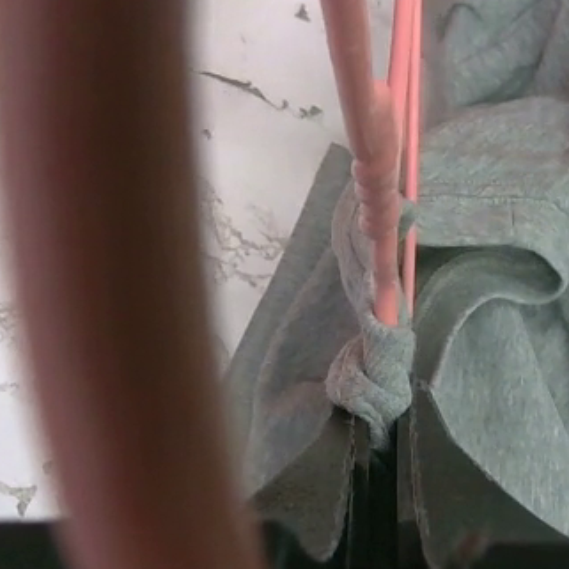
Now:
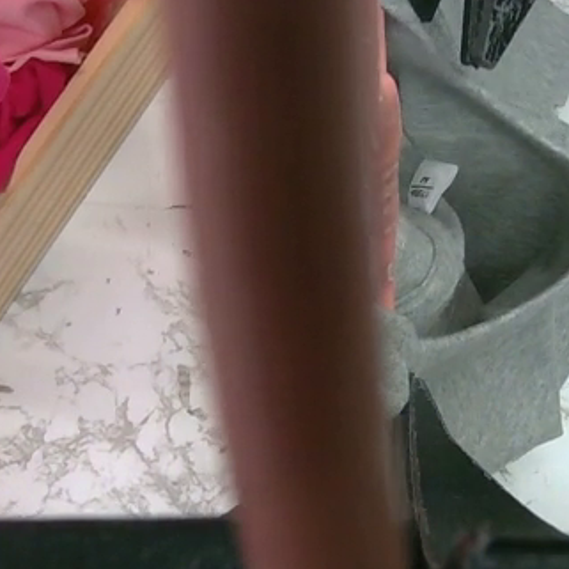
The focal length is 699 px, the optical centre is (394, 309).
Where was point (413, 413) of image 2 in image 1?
on the gripper
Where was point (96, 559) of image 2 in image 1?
on the gripper
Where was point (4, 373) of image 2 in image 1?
out of view
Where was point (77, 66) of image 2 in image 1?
out of view
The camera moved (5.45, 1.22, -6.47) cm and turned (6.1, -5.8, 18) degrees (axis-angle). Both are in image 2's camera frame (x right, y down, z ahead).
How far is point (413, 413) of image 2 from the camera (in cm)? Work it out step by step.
Match in image 1: it moves with the camera, so can't triangulate
Estimated depth ≈ 12.1 cm
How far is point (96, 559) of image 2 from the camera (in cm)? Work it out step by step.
Match in image 1: it moves with the camera, so can't triangulate
Estimated depth ≈ 3.4 cm
